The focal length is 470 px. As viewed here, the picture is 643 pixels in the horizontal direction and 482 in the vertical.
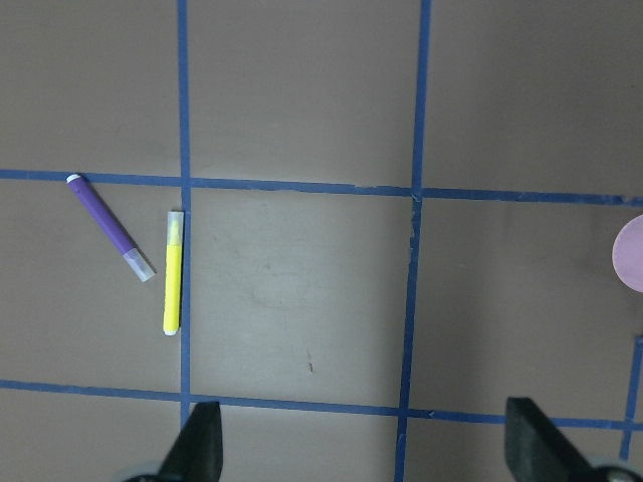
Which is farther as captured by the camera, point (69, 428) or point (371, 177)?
point (69, 428)

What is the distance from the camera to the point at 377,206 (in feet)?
1.578

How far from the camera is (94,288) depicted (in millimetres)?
508

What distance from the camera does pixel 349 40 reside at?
461 mm

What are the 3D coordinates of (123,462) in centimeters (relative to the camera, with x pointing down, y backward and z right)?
(25.2, -53.4, -23.1)

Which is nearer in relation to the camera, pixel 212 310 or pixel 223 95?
pixel 223 95

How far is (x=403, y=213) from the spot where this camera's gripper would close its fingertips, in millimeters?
339

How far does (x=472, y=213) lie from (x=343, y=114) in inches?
6.53

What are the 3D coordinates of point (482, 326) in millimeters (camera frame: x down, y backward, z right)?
(89, -493, 168)

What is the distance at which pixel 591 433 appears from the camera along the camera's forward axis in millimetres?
502

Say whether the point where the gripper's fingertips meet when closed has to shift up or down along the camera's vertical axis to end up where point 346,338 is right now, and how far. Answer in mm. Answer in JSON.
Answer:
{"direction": "down", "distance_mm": 46}

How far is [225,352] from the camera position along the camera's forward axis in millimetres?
510

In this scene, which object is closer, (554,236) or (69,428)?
(554,236)

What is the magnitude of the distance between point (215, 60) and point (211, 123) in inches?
2.42

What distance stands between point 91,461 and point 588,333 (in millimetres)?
569

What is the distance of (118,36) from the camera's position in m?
0.471

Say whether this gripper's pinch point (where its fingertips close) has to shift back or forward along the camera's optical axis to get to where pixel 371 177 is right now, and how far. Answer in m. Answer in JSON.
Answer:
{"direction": "forward", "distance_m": 0.317}

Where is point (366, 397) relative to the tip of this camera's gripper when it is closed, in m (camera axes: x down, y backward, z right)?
(0.111, -0.349, 0.033)

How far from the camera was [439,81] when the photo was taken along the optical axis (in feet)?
1.516

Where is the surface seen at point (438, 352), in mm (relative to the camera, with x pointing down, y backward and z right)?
(118, -499, 122)

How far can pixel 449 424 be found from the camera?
20.01 inches

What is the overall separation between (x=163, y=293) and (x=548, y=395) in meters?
0.428

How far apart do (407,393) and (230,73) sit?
0.384 meters

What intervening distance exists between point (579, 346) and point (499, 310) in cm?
9.2

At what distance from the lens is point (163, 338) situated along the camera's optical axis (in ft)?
1.677
